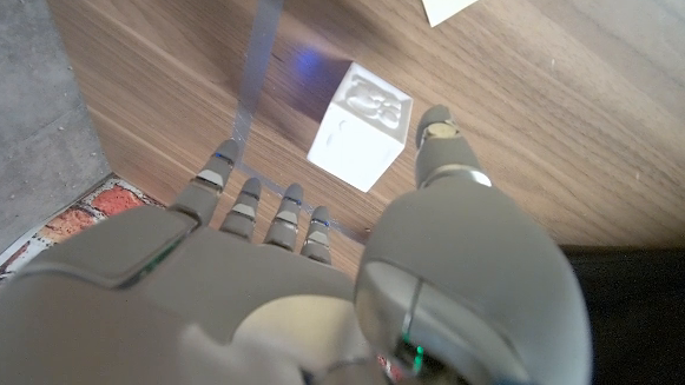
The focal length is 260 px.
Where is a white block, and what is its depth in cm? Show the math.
Location: (359, 144)
Edge pixels: (328, 110), (401, 150)
Span in pixels = √((401 − 328)² + (150 − 110)²) = 83 px
True span ≈ 5.2 cm
Depth = focal length × true span ÷ span in pixels = 260 × 5.2 ÷ 83 = 16.3 cm
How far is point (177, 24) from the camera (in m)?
0.225
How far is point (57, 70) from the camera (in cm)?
31.4
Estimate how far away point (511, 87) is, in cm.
16.7
